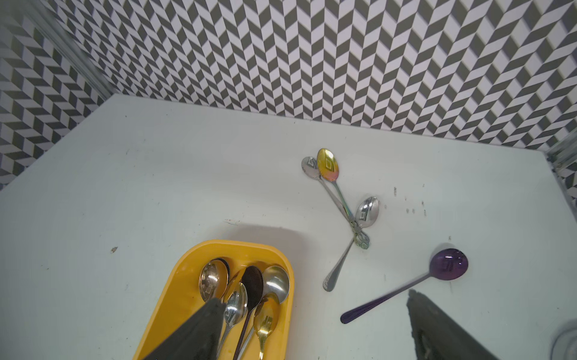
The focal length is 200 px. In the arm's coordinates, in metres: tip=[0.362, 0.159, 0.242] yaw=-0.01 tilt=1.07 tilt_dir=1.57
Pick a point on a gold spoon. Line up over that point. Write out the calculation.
Gold spoon: at (267, 311)
Where the gripper would land: (306, 325)
Error right in the image ≈ -0.055 m
Error up in the image ≈ 0.015 m
Image right, in the arm's axes = (cos(yaw), sin(yaw)) = (cos(-0.01), sin(-0.01)) = (1.000, -0.010)
Image up, in the arm's axes = (-sin(yaw), cos(yaw)) = (0.010, 1.000)
Move = error right × image right + error up × image up = -0.055 × (1.000, -0.010) + 0.015 × (0.010, 1.000) = (-0.055, 0.016) m
Target = tip + move = (0.362, 0.159) + (-0.055, 0.016) = (0.307, 0.175) m
Distance to move = √((-0.055)² + 0.016²) = 0.057 m
Lined up already (within 0.02 m)? 0.057 ≥ 0.02, so no
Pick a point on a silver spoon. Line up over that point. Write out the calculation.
Silver spoon: at (367, 211)
Where the gripper would land: (306, 325)
Error right in the image ≈ 0.111 m
Error up in the image ≈ 0.160 m
Image right, in the arm's axes = (cos(yaw), sin(yaw)) = (cos(-0.01), sin(-0.01)) = (1.000, -0.010)
Image up, in the arm's axes = (-sin(yaw), cos(yaw)) = (0.010, 1.000)
Move = error right × image right + error up × image up = 0.111 × (1.000, -0.010) + 0.160 × (0.010, 1.000) = (0.113, 0.159) m
Target = tip + move = (0.362, 0.159) + (0.113, 0.159) = (0.475, 0.318) m
Distance to move = √(0.113² + 0.159²) = 0.195 m
Lined up already (within 0.02 m)? 0.195 ≥ 0.02, so no
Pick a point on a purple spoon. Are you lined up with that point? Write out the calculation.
Purple spoon: at (449, 263)
Where the gripper would land: (306, 325)
Error right in the image ≈ 0.219 m
Error up in the image ≈ 0.076 m
Image right, in the arm's axes = (cos(yaw), sin(yaw)) = (cos(-0.01), sin(-0.01)) = (1.000, -0.010)
Image up, in the arm's axes = (-sin(yaw), cos(yaw)) = (0.010, 1.000)
Move = error right × image right + error up × image up = 0.219 × (1.000, -0.010) + 0.076 × (0.010, 1.000) = (0.220, 0.074) m
Target = tip + move = (0.362, 0.159) + (0.220, 0.074) = (0.582, 0.233) m
Distance to move = √(0.220² + 0.074²) = 0.232 m
Lined up (within 0.02 m)? 0.232 ≥ 0.02, so no
